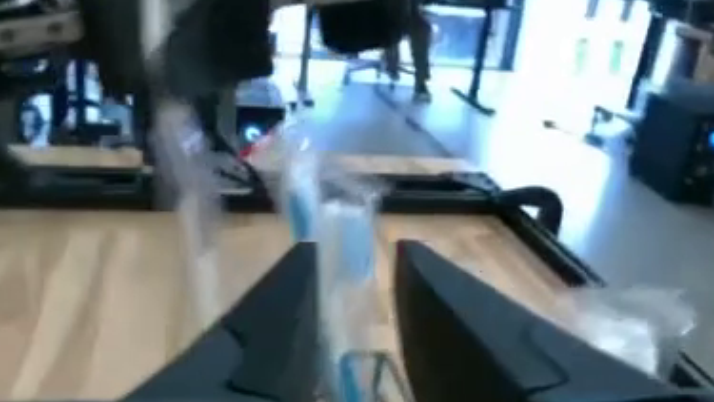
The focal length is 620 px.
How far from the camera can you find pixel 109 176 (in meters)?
0.638

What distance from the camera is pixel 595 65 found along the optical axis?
16.861 feet

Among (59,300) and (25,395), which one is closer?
(25,395)

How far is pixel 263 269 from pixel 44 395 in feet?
0.705

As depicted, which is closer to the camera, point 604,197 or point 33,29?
point 33,29

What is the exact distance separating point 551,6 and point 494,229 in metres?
4.699

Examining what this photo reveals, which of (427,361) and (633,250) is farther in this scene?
(633,250)

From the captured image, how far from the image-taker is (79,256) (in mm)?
523

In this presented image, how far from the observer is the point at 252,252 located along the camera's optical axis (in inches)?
22.54

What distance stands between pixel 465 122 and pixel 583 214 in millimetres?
1213

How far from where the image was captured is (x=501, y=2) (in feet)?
15.197

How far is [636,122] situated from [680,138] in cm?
48.5

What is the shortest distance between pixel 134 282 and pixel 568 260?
1.307ft

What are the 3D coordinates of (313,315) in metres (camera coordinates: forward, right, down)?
(0.083, -0.006, 0.015)

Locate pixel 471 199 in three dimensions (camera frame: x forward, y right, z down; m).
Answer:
(0.707, 0.126, -0.003)

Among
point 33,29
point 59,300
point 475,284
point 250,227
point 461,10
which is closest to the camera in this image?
point 475,284

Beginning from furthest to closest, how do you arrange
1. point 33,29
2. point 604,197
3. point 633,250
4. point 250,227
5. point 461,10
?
point 461,10, point 604,197, point 633,250, point 250,227, point 33,29

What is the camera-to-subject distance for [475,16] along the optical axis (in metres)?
4.620

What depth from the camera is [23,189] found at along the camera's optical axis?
1.912ft

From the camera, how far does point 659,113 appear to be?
332.2cm

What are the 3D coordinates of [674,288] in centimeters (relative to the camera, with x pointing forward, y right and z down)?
(238.7, 116.4, 31.8)

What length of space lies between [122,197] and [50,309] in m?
0.178

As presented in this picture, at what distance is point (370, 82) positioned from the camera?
14.646ft
